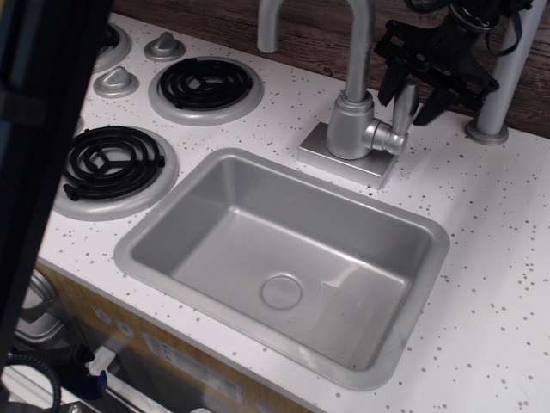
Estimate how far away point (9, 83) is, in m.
0.134
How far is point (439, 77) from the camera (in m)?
0.432
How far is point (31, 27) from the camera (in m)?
0.127
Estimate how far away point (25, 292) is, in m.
0.171
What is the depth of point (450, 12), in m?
0.378
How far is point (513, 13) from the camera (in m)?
0.372
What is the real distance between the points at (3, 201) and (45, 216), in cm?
1.5
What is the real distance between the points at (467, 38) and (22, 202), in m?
0.344
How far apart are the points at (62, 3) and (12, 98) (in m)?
0.027
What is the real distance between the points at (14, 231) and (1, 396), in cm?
7.3
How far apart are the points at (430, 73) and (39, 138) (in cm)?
35.8
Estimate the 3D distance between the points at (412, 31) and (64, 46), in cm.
34.8
